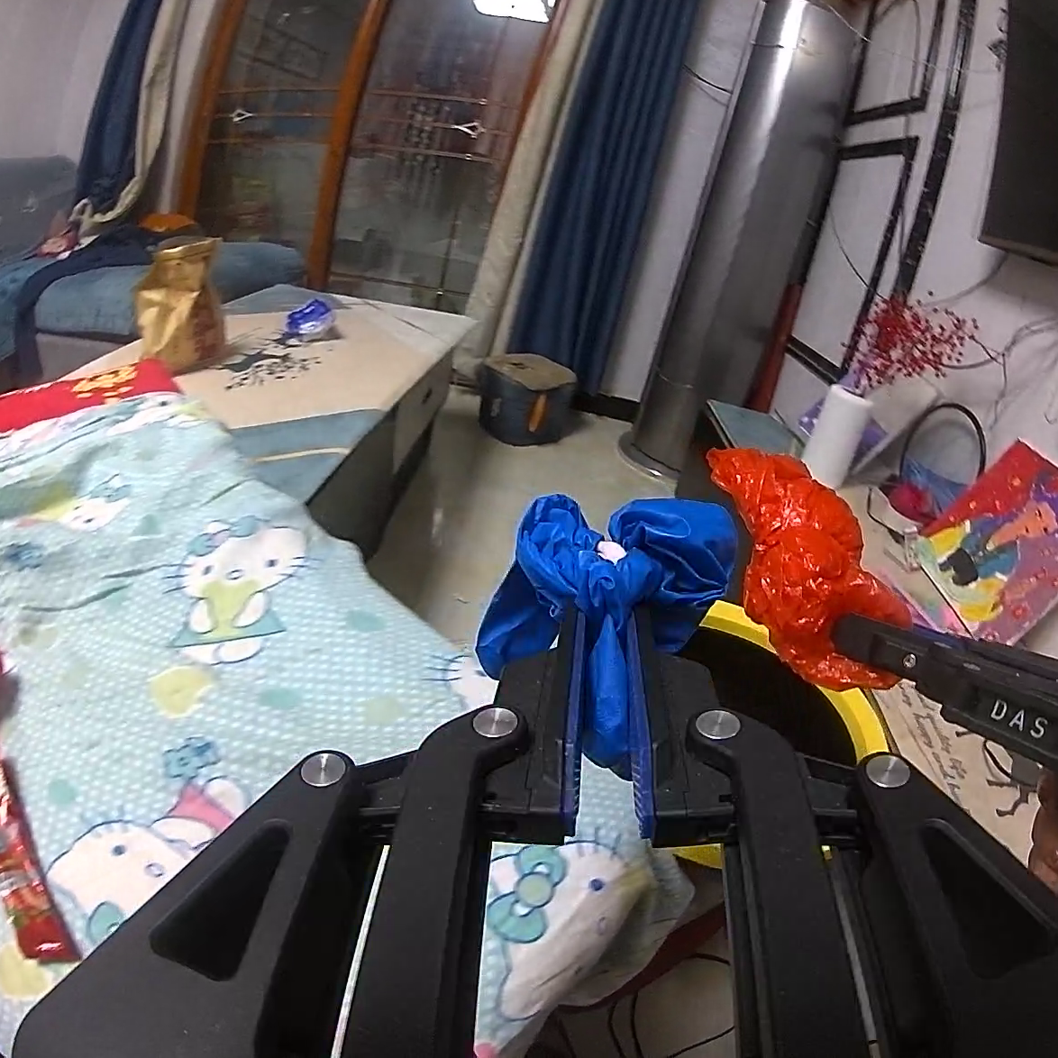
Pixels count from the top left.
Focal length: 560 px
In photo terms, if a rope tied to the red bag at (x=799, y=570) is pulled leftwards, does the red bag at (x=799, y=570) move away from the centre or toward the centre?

toward the centre

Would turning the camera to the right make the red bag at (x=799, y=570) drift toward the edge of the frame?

no

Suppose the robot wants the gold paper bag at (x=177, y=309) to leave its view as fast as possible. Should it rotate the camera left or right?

right

